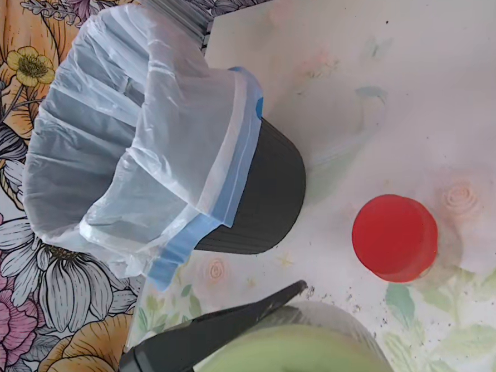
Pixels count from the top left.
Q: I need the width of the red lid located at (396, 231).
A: 7.2 centimetres
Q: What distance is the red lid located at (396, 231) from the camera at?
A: 31.5 centimetres
